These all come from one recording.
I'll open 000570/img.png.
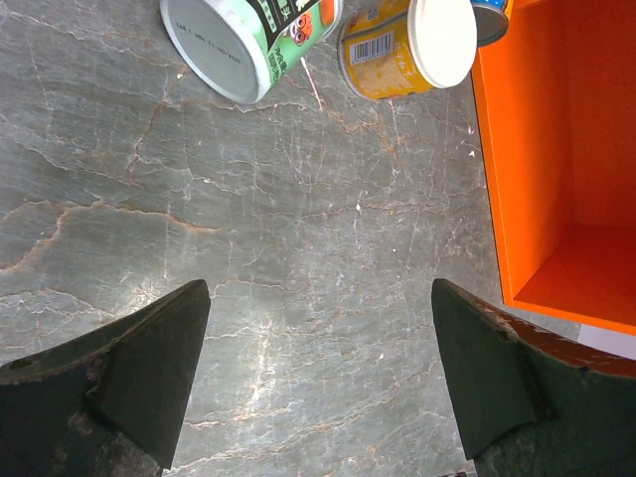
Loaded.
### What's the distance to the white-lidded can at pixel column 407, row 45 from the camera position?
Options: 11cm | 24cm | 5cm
24cm

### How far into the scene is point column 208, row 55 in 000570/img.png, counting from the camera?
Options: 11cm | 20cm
20cm

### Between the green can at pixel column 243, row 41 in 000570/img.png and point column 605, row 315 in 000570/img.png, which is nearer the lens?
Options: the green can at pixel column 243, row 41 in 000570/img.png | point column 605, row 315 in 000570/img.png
the green can at pixel column 243, row 41 in 000570/img.png

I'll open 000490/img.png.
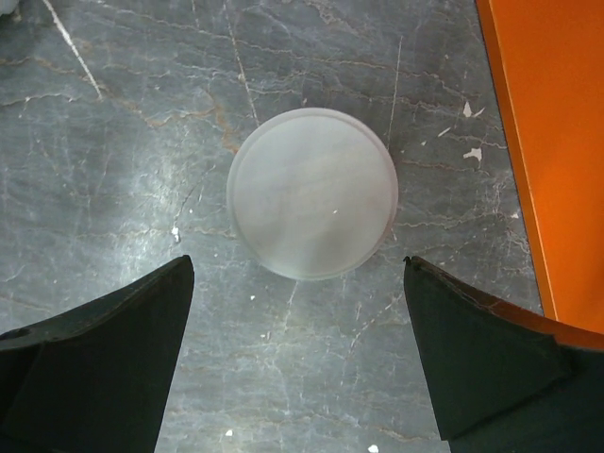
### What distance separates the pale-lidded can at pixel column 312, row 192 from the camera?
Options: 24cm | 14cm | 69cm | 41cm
14cm

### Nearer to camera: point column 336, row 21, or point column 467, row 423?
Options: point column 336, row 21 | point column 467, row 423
point column 467, row 423

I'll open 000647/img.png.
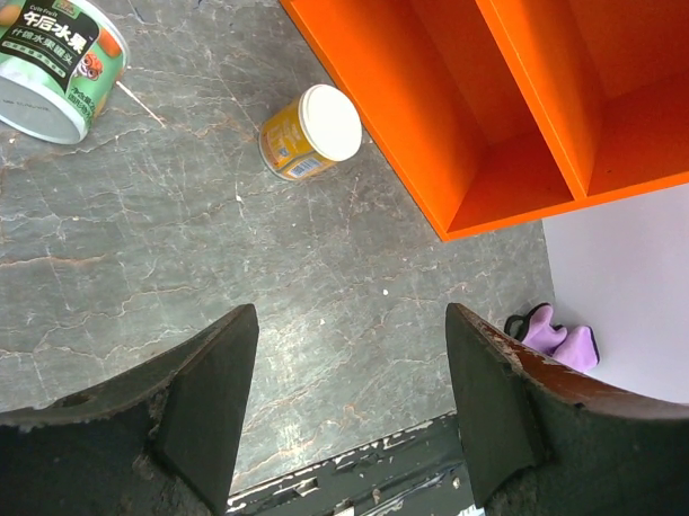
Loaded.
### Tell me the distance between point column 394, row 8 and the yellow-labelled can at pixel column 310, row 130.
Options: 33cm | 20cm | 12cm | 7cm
33cm

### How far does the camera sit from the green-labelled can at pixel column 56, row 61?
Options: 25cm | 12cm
25cm

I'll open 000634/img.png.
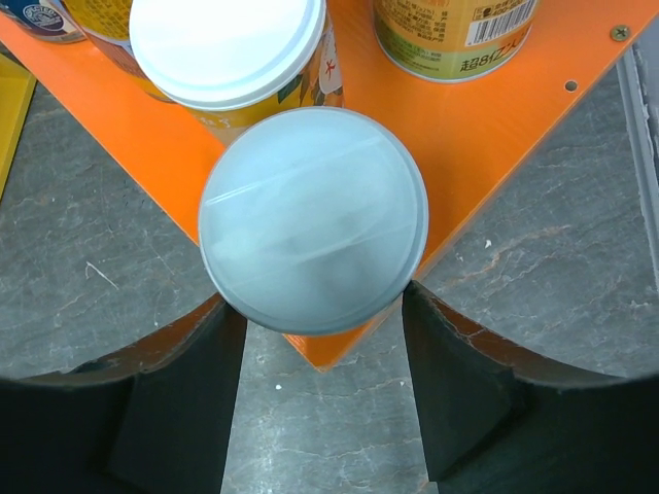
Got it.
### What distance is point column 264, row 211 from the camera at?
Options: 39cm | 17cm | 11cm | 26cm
11cm

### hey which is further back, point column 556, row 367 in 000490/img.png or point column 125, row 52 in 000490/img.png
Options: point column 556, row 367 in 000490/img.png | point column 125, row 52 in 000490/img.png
point column 125, row 52 in 000490/img.png

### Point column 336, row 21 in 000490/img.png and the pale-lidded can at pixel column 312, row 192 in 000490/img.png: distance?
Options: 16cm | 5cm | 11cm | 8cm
11cm

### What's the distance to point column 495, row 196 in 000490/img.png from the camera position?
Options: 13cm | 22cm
22cm

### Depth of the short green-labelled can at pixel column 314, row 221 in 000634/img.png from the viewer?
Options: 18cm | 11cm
11cm

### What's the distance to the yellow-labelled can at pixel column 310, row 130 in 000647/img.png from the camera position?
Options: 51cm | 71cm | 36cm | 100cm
36cm

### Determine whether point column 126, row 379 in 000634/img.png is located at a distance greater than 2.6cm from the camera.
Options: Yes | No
Yes

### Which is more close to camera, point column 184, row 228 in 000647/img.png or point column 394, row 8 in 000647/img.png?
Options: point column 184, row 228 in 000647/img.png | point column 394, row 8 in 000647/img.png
point column 184, row 228 in 000647/img.png

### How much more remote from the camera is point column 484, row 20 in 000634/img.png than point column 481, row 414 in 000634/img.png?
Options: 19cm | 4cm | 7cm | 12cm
7cm

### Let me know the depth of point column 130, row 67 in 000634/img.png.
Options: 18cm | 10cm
18cm

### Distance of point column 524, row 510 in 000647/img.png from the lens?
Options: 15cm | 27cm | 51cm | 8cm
8cm

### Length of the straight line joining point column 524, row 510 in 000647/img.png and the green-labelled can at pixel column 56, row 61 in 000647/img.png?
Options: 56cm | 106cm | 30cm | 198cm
30cm

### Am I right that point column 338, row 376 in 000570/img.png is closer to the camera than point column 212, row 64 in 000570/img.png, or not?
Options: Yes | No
No

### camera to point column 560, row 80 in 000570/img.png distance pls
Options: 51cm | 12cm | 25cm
51cm

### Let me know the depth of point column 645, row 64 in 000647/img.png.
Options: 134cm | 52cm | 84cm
52cm

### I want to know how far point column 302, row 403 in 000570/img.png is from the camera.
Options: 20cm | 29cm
29cm

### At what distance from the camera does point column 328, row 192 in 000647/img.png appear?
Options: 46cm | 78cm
46cm

